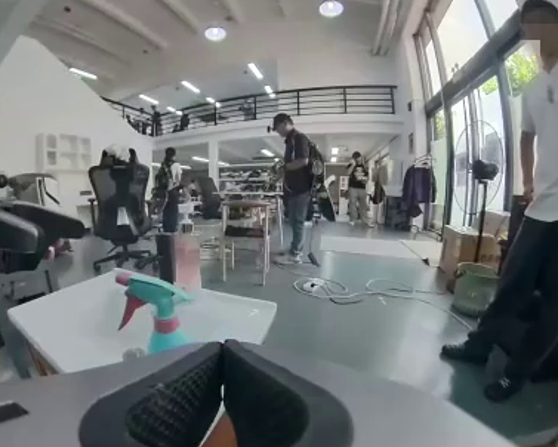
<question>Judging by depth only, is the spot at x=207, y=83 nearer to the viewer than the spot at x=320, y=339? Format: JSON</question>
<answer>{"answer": false}</answer>
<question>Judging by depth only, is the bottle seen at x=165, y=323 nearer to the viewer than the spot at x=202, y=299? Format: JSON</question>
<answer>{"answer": true}</answer>
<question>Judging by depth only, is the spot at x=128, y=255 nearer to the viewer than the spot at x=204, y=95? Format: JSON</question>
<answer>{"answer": true}</answer>
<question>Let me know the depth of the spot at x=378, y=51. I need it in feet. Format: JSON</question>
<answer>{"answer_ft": 18.4}</answer>
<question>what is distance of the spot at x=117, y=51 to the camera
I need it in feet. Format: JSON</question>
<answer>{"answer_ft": 17.4}</answer>
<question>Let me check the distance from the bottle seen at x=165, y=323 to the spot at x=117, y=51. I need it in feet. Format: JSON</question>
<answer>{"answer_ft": 31.3}</answer>
